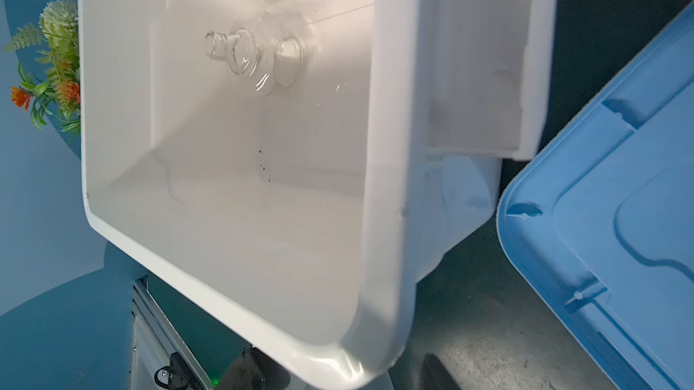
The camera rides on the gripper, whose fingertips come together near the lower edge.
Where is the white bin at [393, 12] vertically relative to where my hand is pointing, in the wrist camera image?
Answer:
Should be 3.3 inches up.
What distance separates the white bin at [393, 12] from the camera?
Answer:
Somewhere near 3.4 inches.
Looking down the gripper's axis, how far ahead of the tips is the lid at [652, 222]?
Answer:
3.3 inches along the approach axis.
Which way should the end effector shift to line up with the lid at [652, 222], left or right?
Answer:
Right for the lid at [652, 222].
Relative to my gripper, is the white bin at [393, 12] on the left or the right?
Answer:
Going by the photo, right.
